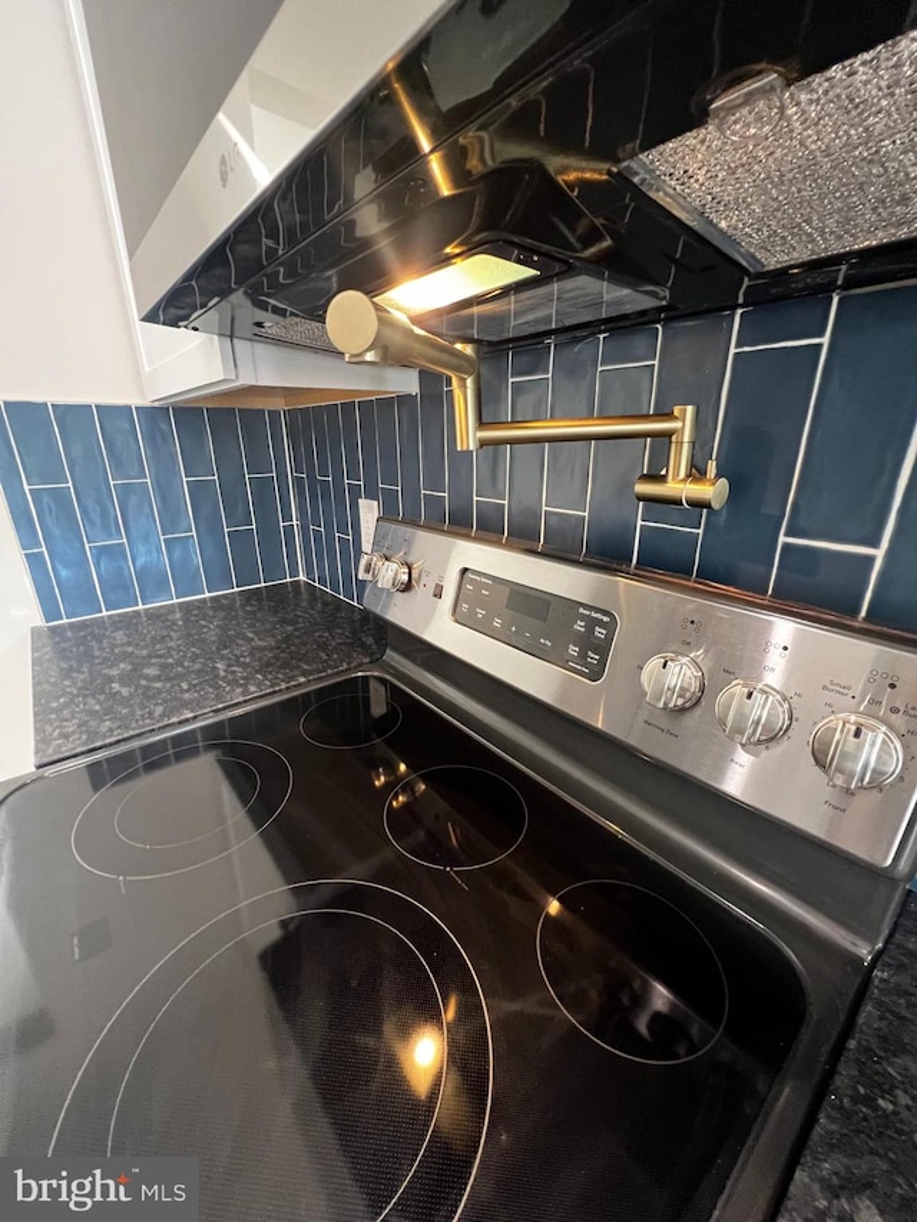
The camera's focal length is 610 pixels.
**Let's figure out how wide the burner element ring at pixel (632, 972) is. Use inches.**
6.1 in.

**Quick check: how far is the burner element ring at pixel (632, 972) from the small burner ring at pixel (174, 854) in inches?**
15.7 in.

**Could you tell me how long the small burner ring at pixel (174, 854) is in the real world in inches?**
8.8 in.

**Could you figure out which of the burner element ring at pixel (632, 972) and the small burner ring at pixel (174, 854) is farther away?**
The small burner ring.

